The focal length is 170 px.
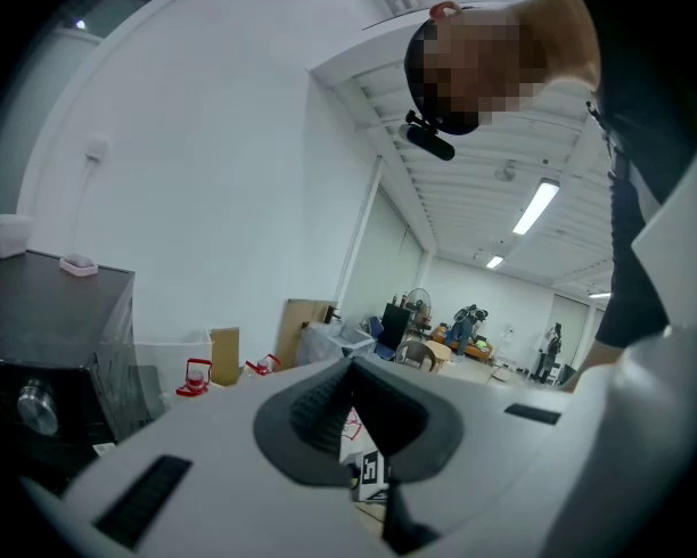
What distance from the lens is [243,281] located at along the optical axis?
0.95 m

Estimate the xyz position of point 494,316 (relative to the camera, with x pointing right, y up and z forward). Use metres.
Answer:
(4.243, -1.095, 4.015)

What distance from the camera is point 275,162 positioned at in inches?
34.28

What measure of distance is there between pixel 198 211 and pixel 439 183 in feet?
8.57

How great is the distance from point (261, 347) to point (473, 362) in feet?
15.56

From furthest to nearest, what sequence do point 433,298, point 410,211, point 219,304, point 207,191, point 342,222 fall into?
point 433,298 → point 410,211 → point 342,222 → point 219,304 → point 207,191

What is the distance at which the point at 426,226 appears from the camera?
3455 mm

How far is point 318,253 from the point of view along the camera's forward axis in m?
1.39

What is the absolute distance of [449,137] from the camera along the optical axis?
121.5cm

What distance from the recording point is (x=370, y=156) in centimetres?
155.6

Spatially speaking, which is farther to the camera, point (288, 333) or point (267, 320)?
point (288, 333)

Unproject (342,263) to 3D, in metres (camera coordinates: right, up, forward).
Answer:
(-0.062, 0.152, 1.684)

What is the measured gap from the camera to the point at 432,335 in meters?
4.63

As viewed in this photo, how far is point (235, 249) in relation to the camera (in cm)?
86.0

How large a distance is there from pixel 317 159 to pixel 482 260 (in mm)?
4966

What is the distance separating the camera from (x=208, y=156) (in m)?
0.59

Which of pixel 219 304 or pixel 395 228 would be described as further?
pixel 395 228

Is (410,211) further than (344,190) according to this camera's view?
Yes

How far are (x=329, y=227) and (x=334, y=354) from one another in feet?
3.34

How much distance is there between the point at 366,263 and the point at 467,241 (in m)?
2.90

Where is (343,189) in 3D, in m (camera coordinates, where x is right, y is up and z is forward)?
(-0.047, 0.786, 1.399)

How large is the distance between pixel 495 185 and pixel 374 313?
2.65 meters

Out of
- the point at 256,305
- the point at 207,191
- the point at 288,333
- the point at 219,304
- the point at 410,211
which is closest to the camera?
the point at 207,191
